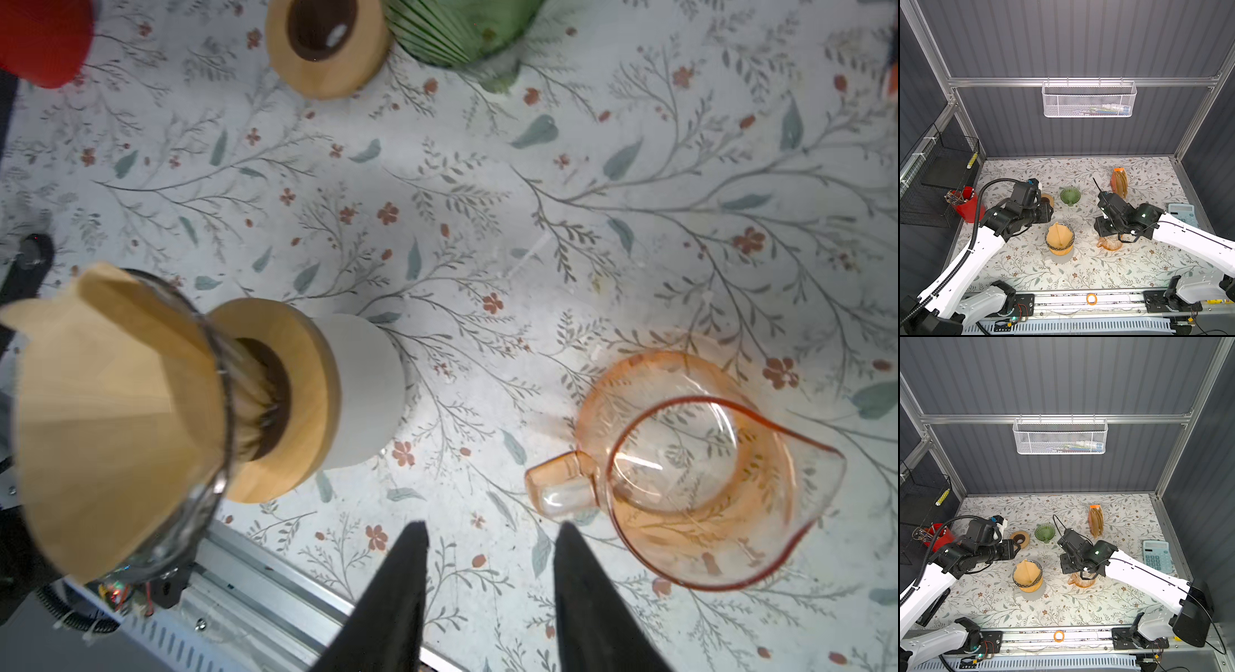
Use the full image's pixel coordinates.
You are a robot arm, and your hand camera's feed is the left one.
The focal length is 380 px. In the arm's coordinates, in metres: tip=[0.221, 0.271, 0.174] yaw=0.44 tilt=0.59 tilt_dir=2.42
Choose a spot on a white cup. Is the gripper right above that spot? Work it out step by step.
White cup: pixel (367, 389)
Where the gripper would land: (550, 424)
Gap right in the picture ≈ -0.099 m
Gap up in the picture ≈ 0.024 m
Picture right, in the arm's axes = (cos(yaw), sin(yaw)) = (cos(0.44), sin(0.44)) = (0.905, 0.426)
Picture up, in the arm's axes = (-sin(yaw), cos(yaw)) = (-0.426, 0.905)
Move = gap right × picture right + gap up × picture up = -0.099 × (0.905, 0.426) + 0.024 × (-0.426, 0.905) = (-0.100, -0.020) m
New position = tip + move = (0.221, 0.271) + (-0.100, -0.020) = (0.121, 0.251) m
Distance to move = √((-0.100)² + (-0.020)²) = 0.102 m
Lined up (within 0.02 m)? 0.102 ≥ 0.02, so no
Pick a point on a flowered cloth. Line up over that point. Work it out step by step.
Flowered cloth: pixel (554, 233)
Where the gripper would land: (550, 424)
Gap right in the picture ≈ 0.005 m
Gap up in the picture ≈ 0.120 m
Picture right, in the arm's axes = (cos(yaw), sin(yaw)) = (cos(0.44), sin(0.44)) = (0.905, 0.426)
Picture up, in the arm's axes = (-sin(yaw), cos(yaw)) = (-0.426, 0.905)
Move = gap right × picture right + gap up × picture up = 0.005 × (0.905, 0.426) + 0.120 × (-0.426, 0.905) = (-0.047, 0.111) m
New position = tip + move = (0.221, 0.271) + (-0.047, 0.111) = (0.174, 0.382) m
Distance to move = √((-0.047)² + 0.111²) = 0.121 m
Already lined up (within 0.02 m)? 0.121 ≥ 0.02, so no
